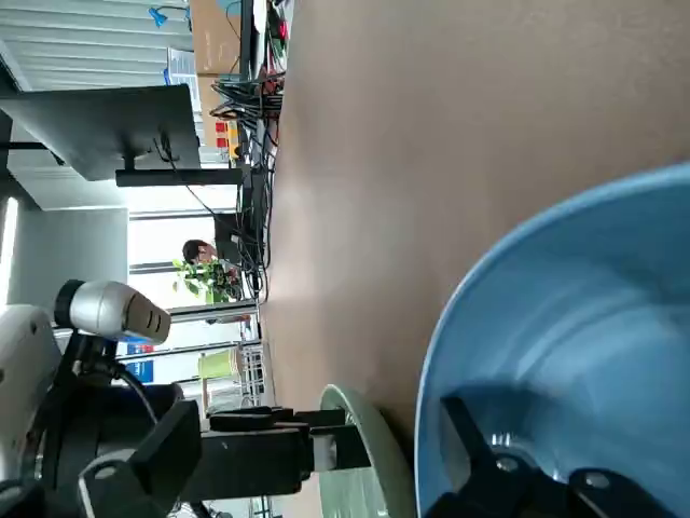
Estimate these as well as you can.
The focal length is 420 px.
What's the spacing between the jaw tips and the green plate near [391, 501]?
6.0 cm.
What left-right and up-down translation of the end effector aligns it with the blue plate near [562, 337], leaving depth alone?
6.8 cm to the right, then 3.8 cm up.
